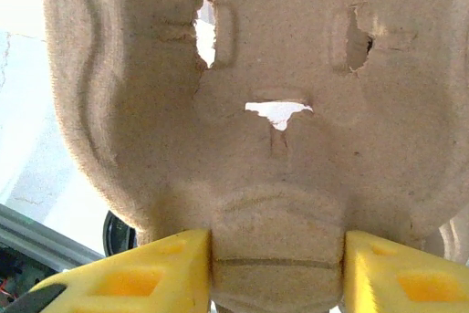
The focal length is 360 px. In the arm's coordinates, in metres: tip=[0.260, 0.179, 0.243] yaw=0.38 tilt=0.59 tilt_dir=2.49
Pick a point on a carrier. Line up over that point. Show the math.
Carrier: pixel (284, 64)
Spot straight below the gripper: (278, 246)
Offset right in the image ≈ -0.003 m
Offset up in the image ≈ 0.051 m
Image right, in the arm's axes = (cos(yaw), sin(yaw)) = (cos(0.38), sin(0.38)) = (0.929, 0.371)
Image up, in the arm's axes = (-sin(yaw), cos(yaw)) = (-0.371, 0.929)
Move = offset right × image right + offset up × image up = -0.003 × (0.929, 0.371) + 0.051 × (-0.371, 0.929) = (-0.022, 0.046) m
Goal = tip + move = (0.260, 0.179) + (-0.022, 0.046) = (0.238, 0.225) m
Distance to move = √((-0.022)² + 0.046²) = 0.051 m
Lined up to begin with (within 0.02 m)? 0.051 ≥ 0.02, so no
